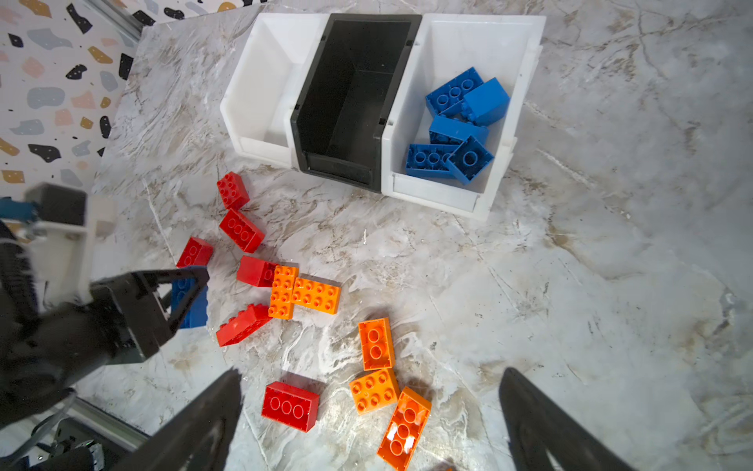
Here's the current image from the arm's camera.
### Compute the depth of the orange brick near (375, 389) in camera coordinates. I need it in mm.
283 mm

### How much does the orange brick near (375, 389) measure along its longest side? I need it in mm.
51 mm

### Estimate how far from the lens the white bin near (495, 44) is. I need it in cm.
28 cm

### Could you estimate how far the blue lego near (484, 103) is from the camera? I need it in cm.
29 cm

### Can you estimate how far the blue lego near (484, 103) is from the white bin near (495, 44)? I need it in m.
0.05 m

